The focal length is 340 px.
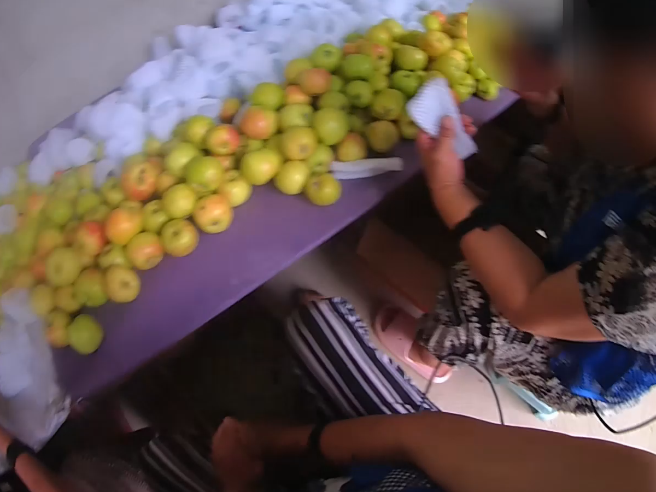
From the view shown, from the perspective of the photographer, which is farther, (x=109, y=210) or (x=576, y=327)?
(x=109, y=210)

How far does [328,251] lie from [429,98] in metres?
0.577

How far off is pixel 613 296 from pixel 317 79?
1.967 ft

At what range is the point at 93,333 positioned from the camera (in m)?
0.443

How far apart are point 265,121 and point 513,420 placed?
103.2 centimetres

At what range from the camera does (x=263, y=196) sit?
594mm

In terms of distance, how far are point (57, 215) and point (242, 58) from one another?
0.542 meters

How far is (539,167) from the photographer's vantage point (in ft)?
2.070

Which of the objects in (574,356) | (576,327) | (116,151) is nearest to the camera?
(576,327)

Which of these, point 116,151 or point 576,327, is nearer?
point 576,327

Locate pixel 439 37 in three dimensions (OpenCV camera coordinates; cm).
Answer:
(26.5, -48.3, 64.5)

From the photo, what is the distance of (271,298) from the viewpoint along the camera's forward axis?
3.004 ft

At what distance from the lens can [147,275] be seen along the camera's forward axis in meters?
0.524

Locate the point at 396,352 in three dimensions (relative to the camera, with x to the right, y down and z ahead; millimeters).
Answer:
(178, 278, 834)

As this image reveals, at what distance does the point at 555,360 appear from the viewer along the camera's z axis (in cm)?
42.1

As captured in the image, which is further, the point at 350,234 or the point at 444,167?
the point at 350,234

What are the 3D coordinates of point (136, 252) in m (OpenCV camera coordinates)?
(-0.319, 0.014, 0.496)

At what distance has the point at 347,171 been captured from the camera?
24.22 inches

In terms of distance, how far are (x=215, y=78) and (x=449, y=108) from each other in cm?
51.6

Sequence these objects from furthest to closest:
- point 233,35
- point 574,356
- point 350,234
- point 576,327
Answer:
point 350,234, point 233,35, point 574,356, point 576,327

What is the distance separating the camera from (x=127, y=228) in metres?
0.492

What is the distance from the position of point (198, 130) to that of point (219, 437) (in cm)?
52.3

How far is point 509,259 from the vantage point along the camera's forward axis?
0.387m
